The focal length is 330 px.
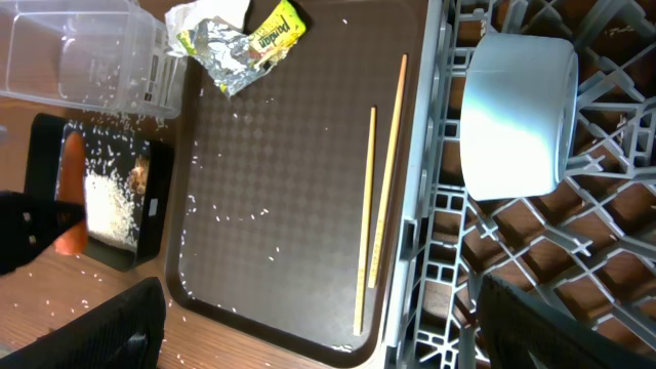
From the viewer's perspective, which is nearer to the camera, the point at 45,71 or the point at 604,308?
the point at 604,308

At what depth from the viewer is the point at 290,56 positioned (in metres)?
0.39

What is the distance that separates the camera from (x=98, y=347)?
63mm

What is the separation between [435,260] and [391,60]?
20.4 centimetres

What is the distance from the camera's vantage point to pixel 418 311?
12.43 inches

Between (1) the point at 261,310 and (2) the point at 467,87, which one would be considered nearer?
(2) the point at 467,87

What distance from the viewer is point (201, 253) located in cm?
43.6

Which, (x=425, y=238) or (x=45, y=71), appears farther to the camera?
(x=45, y=71)

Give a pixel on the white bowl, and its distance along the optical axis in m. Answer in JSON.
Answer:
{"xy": [518, 114], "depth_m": 0.186}

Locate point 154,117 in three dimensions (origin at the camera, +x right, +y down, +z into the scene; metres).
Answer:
(-0.245, -0.094, 0.476)

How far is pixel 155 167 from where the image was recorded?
1.432 feet

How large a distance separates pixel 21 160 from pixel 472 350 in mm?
781

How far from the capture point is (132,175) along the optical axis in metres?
0.47

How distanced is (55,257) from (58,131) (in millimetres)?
215

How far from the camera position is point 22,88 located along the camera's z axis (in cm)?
52.4

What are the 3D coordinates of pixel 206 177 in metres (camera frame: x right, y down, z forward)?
(-0.154, -0.006, 0.434)

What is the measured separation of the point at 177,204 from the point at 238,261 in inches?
4.77

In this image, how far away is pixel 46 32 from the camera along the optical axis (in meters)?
0.54
